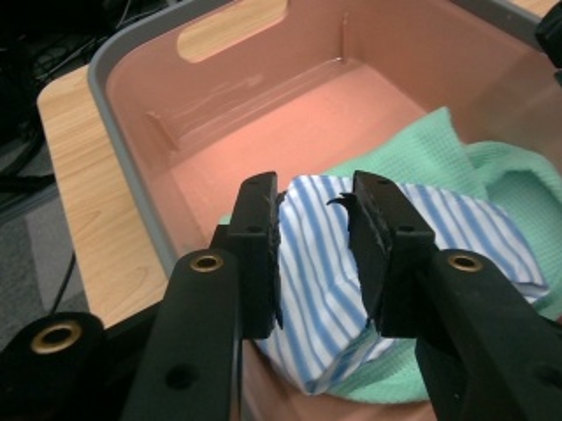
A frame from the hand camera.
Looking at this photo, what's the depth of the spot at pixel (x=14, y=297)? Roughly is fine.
1011 mm.
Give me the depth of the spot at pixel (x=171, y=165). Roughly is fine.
279 mm.
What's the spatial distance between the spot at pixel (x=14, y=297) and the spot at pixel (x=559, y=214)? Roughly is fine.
1199 mm.
